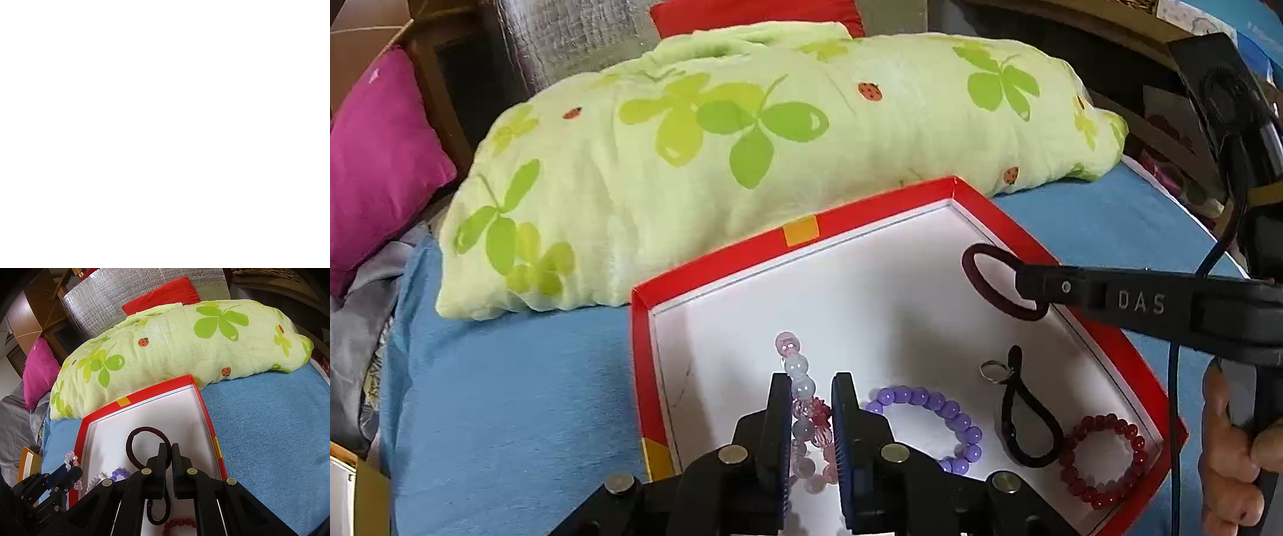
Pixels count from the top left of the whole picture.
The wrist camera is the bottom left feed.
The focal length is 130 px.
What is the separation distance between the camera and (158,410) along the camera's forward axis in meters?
0.210

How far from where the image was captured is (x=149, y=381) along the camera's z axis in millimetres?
213

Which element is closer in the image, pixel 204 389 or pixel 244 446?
pixel 244 446

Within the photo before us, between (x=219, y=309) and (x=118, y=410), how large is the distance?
0.271 metres

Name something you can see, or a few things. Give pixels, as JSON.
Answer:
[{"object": "dark maroon hair tie", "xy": [144, 447]}]

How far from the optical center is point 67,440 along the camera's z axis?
28.4cm

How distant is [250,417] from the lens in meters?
0.153

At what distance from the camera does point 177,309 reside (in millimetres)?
182

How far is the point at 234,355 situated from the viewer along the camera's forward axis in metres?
0.157

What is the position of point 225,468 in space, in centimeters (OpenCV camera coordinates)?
(5.7, 5.5, 10.6)

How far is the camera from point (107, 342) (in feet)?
0.720

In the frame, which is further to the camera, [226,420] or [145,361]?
[145,361]

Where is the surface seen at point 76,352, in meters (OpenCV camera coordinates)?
(-0.314, -0.210, 0.318)

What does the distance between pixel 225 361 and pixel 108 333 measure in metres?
0.475

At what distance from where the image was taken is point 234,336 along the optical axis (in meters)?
0.145

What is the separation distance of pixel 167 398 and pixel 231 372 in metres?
0.118

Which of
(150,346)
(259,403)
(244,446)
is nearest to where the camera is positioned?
(244,446)

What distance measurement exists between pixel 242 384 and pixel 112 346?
246mm
